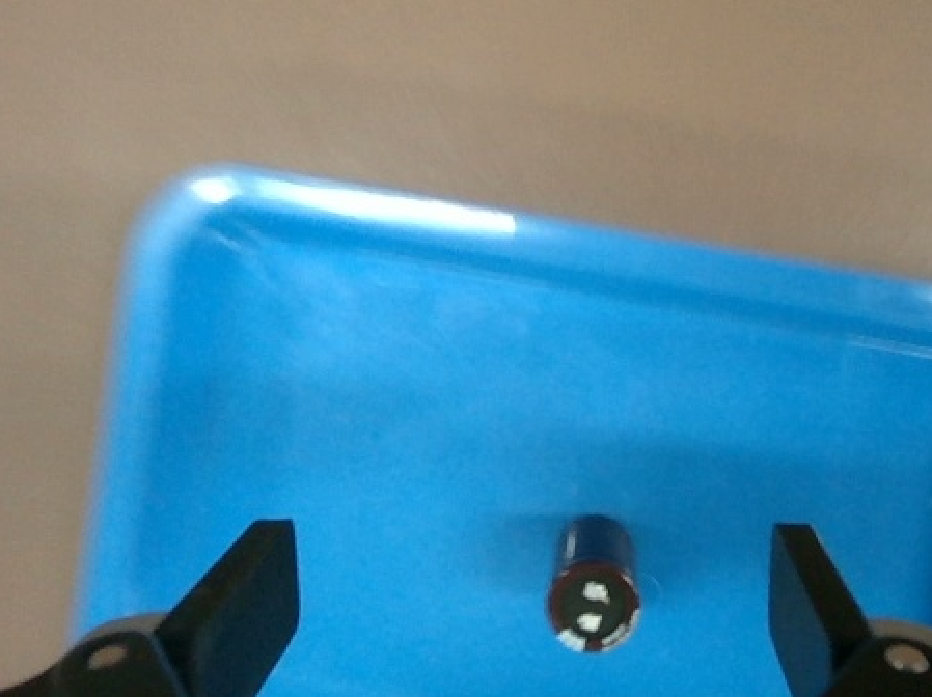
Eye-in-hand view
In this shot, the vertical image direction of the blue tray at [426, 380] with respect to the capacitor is up.
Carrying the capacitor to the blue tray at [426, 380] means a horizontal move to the left in the frame.
